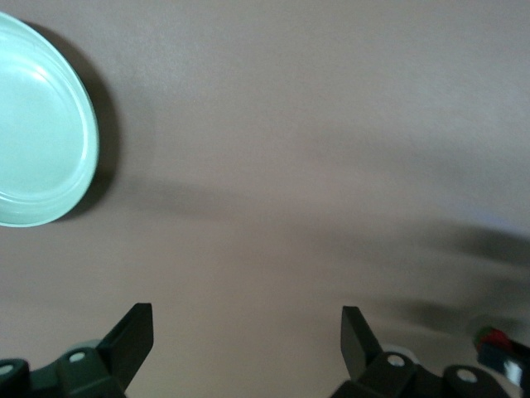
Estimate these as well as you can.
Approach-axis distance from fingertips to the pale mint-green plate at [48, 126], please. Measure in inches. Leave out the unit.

6.2

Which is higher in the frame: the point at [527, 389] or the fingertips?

the fingertips

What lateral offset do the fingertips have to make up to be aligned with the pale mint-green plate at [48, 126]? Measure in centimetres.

20.5 to the left

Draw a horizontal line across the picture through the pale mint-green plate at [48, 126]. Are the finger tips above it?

no

